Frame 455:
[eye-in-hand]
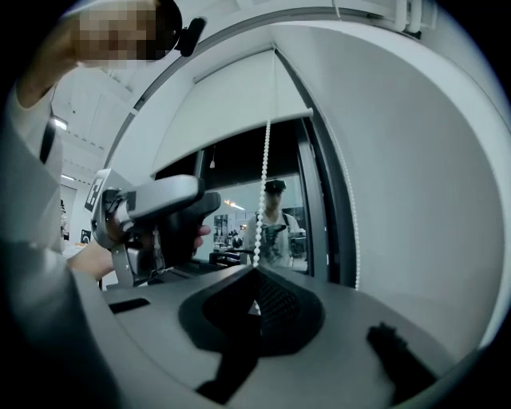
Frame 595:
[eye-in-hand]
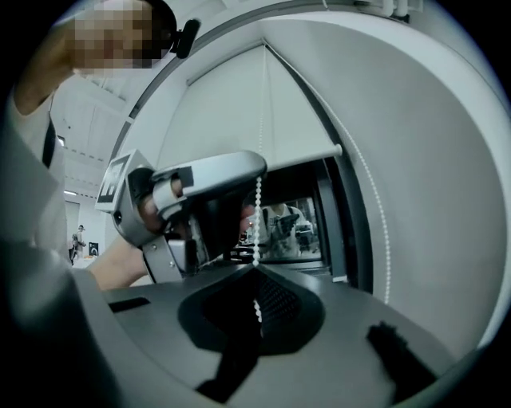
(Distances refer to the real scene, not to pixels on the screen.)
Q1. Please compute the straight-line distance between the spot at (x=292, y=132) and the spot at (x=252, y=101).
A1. Around 8.8 inches, point to point.

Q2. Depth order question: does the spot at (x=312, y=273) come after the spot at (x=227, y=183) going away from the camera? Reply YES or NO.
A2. YES

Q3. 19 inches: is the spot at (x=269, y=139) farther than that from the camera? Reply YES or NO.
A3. NO

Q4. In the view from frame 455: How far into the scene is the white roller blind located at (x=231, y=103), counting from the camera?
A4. Depth: 15.6 inches.

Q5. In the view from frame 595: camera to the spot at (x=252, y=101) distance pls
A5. About 13.3 inches.

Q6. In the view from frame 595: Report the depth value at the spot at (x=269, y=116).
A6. Roughly 11.5 inches from the viewpoint.

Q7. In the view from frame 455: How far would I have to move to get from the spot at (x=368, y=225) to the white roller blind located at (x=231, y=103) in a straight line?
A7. 23.0 inches or so.

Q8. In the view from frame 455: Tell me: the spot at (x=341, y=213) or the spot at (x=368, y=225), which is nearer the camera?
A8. The spot at (x=368, y=225) is closest.

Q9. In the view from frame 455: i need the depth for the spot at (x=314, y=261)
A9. The depth is 9.6 inches.

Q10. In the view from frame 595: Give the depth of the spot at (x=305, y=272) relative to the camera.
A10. Its depth is about 10.9 inches.

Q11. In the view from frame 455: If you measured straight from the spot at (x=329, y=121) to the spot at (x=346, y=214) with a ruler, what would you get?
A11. About 9.0 inches.

